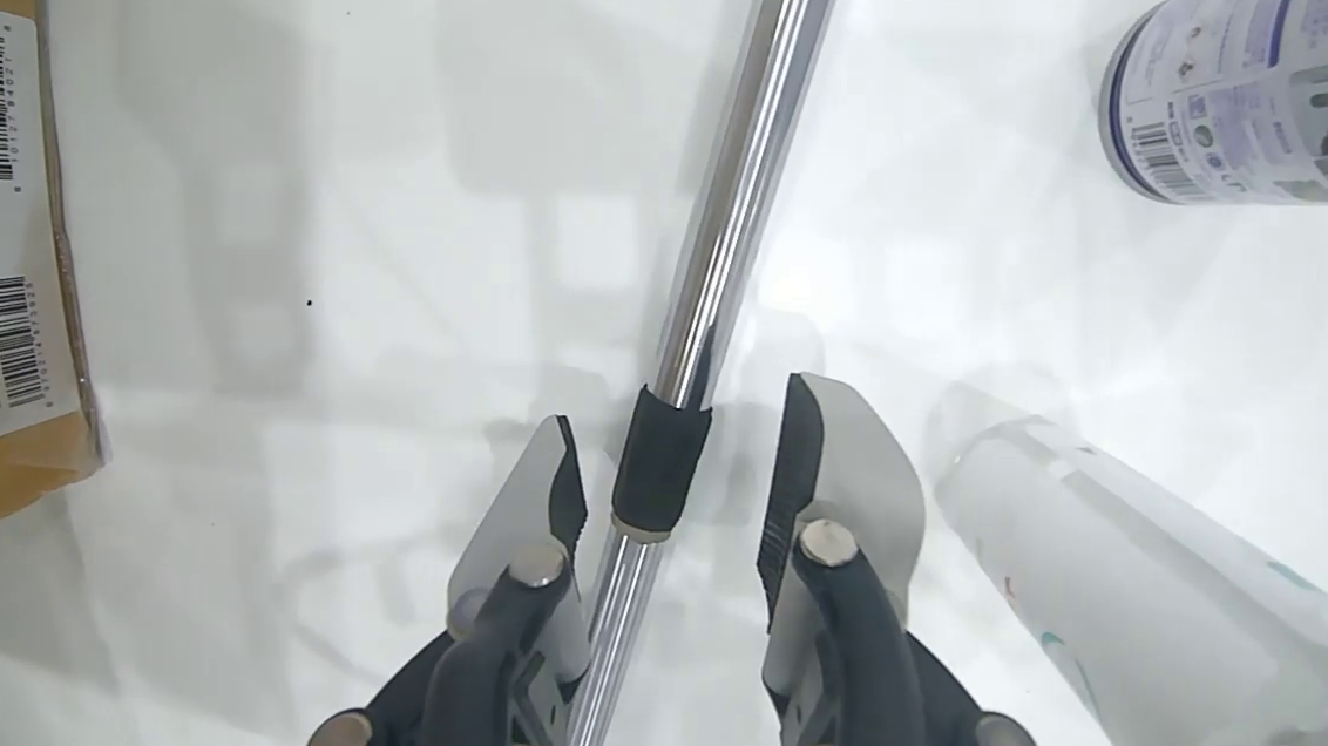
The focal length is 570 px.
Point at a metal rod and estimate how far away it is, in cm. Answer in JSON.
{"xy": [756, 154], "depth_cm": 12.3}
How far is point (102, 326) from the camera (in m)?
0.151
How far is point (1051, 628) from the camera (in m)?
0.100
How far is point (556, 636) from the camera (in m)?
0.081
